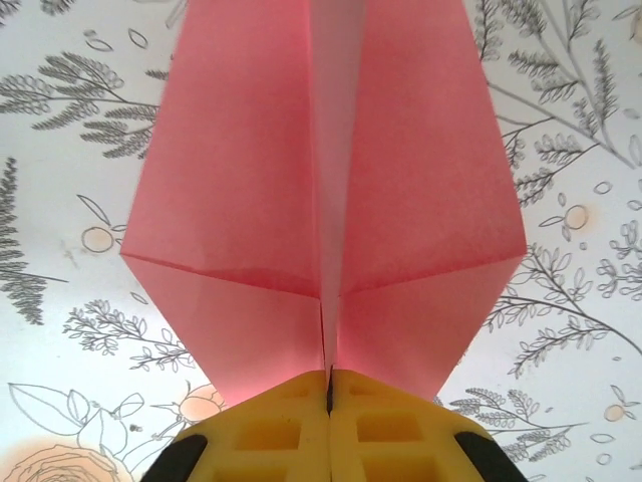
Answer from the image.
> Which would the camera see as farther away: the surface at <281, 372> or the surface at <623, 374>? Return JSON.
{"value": "surface at <623, 374>"}
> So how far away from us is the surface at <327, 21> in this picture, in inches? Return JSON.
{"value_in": 4.3}
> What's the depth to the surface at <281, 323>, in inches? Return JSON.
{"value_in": 4.4}
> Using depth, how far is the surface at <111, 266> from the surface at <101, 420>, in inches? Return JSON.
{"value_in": 2.1}
